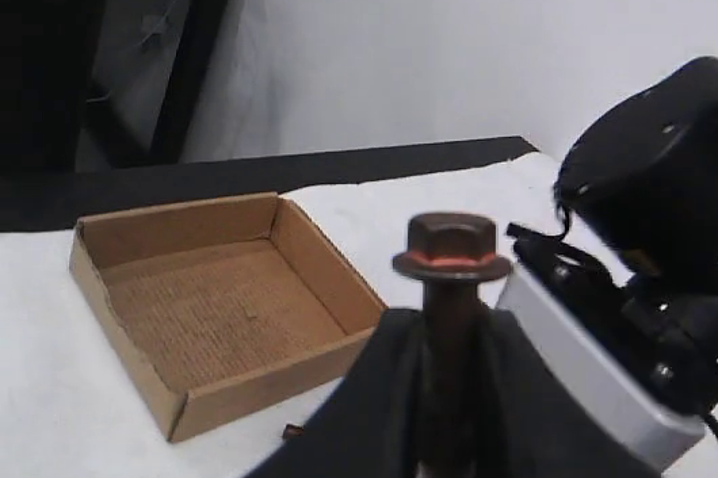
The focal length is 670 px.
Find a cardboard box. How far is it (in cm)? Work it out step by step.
Pixel: (230, 309)
Opposite edges: (110, 340), (332, 245)
Size in pixels = √((332 - 110)² + (340 - 245)²) = 241 px
True size ≈ 16.7 cm
Depth = focal length · true size / size in pixels = 670 · 16.7 / 241 = 46.4 cm
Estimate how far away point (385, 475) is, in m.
0.07
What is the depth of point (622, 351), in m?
0.22
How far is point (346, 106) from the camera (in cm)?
122.7
